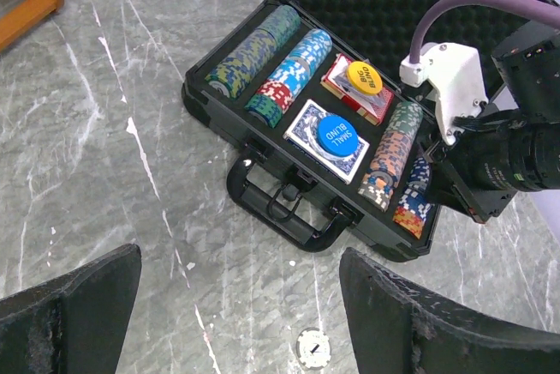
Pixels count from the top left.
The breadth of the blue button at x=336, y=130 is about 1.9 in.
